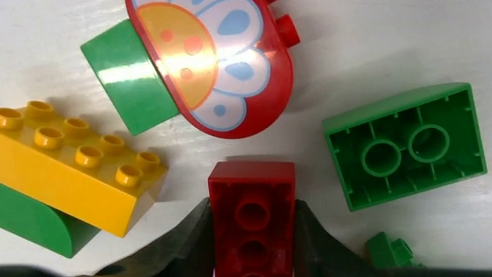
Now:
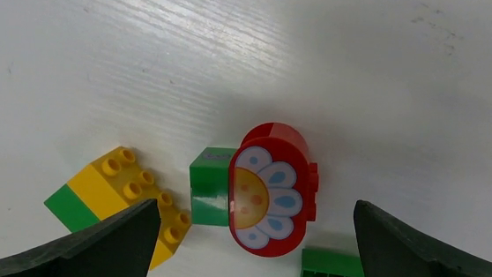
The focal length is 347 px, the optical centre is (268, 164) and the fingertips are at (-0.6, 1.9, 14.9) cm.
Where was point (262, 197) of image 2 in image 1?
[198, 36]
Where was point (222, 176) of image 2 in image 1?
[129, 36]
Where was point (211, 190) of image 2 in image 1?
[127, 68]
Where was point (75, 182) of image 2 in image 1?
out of view
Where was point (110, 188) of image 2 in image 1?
[15, 143]
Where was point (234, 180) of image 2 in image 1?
[146, 30]
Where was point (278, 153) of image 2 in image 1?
out of view
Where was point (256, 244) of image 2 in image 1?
[231, 121]
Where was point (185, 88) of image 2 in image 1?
out of view
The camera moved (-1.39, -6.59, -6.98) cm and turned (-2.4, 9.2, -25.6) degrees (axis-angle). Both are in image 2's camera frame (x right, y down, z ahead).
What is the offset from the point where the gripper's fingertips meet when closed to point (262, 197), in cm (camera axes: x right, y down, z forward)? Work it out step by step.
Match in image 1: (198, 36)
Lens distortion: small
With the camera's turn undone = (198, 36) rotated by (2.4, -9.2, 25.6) degrees = (208, -16)
Shift in y = -16 - 197 = -213 px
Pixels from centre = -16 - 164 = -180 px
Depth = (focal length × move down - pixels from centre × move ahead) / shift = (347 × (-6.59) - (-180) × (-6.98)) / (-213) = (-2286.73 - 1256.4) / (-213) = -3543.13 / (-213) = 16.6 cm
Right of the camera = (x - centre x) × depth / focal length = (262 - 268) × 16.6 / 347 = -0.3 cm
Down from the camera = (y - centre y) × depth / focal length = (197 - 164) × 16.6 / 347 = 1.6 cm
From the fingertips = (right, down, depth) - fingertips = (-0.3, 1.6, 16.6) - (-0.6, 1.9, 14.9) = (0.3, -0.3, 1.7) cm
If I closed now, would that point be between the fingertips? maybe
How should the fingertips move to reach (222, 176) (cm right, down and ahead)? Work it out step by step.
Match in image 1: (129, 36)
Lens distortion: small
With the camera's turn undone = (129, 36) rotated by (2.4, -9.2, 25.6) degrees = (139, -55)
Shift in y = -55 - 176 = -231 px
Pixels from centre = -55 - 164 = -219 px
Depth = (focal length × move down - pixels from centre × move ahead) / shift = (347 × (-6.59) - (-219) × (-6.98)) / (-231) = (-2286.73 - 1528.62) / (-231) = -3815.35 / (-231) = 16.5 cm
Right of the camera = (x - centre x) × depth / focal length = (222 - 268) × 16.5 / 347 = -2.2 cm
Down from the camera = (y - centre y) × depth / focal length = (176 - 164) × 16.5 / 347 = 0.6 cm
From the fingertips = (right, down, depth) - fingertips = (-2.2, 0.6, 16.5) - (-0.6, 1.9, 14.9) = (-1.6, -1.3, 1.6) cm
If I closed now, would that point be between the fingertips? no
